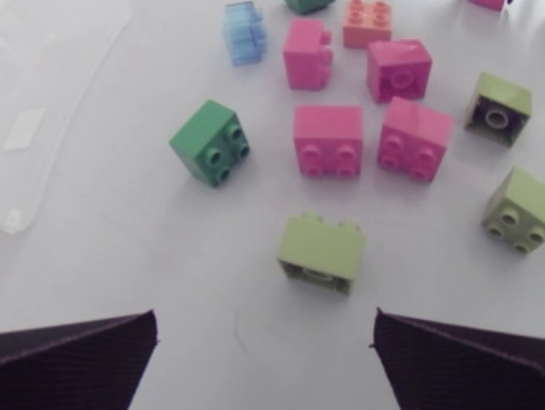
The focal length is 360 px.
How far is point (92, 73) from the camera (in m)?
0.255
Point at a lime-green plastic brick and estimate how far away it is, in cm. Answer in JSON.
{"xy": [525, 210], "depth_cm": 12.2}
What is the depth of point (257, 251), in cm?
17.2
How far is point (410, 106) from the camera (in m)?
0.150
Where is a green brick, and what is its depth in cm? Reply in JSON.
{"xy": [210, 145], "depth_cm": 16.5}
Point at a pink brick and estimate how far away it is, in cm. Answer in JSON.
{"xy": [416, 128], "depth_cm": 14.5}
